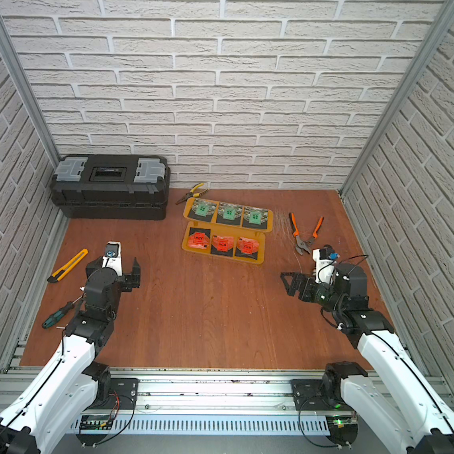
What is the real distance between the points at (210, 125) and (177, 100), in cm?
15.0
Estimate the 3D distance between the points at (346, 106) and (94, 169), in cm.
90.4
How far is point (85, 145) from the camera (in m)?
1.11
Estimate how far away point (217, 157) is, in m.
1.15
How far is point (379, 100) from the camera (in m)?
0.96
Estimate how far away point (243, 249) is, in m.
1.03
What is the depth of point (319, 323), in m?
0.88
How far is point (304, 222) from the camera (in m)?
1.12
